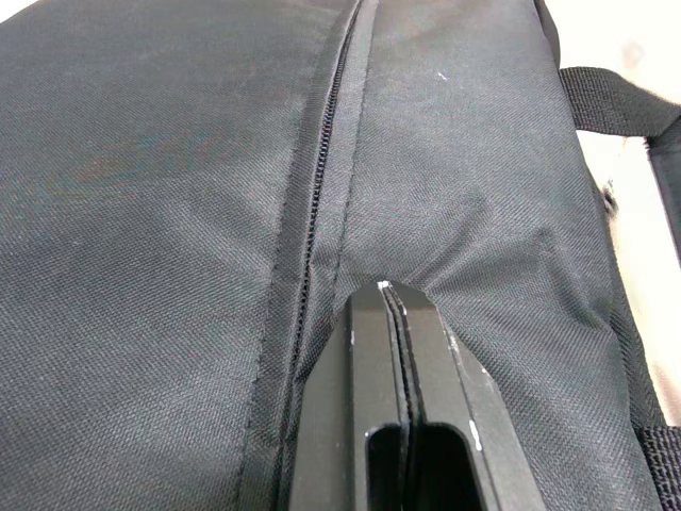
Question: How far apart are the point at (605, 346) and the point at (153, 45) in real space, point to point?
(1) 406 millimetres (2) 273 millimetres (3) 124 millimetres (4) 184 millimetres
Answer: (4)

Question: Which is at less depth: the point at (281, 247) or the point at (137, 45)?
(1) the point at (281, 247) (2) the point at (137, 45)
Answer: (1)

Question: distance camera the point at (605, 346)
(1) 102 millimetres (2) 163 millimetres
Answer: (1)

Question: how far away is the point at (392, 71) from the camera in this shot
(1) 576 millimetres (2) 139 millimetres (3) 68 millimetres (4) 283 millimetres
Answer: (2)

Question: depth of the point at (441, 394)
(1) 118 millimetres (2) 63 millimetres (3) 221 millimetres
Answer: (2)

